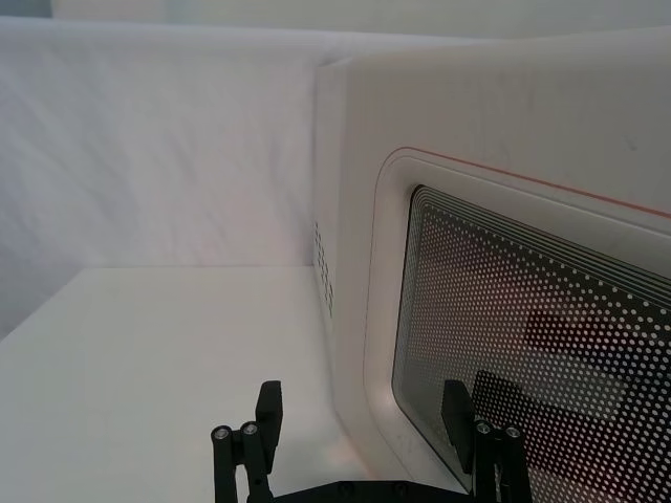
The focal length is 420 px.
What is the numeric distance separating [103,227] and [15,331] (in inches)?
6.73

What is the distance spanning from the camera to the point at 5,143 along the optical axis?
1.595 feet

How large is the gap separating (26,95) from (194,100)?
185 millimetres

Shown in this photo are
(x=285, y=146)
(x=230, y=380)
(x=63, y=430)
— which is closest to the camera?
(x=63, y=430)

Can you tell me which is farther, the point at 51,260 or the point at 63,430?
the point at 51,260

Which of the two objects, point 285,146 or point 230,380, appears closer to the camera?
point 230,380

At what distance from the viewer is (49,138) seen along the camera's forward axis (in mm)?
489

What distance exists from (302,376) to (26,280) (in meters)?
0.44

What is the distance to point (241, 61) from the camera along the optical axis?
0.47m

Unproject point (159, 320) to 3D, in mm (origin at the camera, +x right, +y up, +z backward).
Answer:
(-192, -74, -445)

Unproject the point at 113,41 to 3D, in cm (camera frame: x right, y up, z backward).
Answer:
(-24.9, 23.2, -45.4)

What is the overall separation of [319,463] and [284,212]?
0.33m

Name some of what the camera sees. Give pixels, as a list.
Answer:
- dotted mesh window (545, 347)

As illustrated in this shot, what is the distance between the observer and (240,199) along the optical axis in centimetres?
54.1

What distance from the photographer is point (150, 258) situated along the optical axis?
0.56m

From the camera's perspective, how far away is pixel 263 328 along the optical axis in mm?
446

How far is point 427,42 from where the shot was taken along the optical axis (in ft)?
1.65

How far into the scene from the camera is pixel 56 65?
0.46 metres
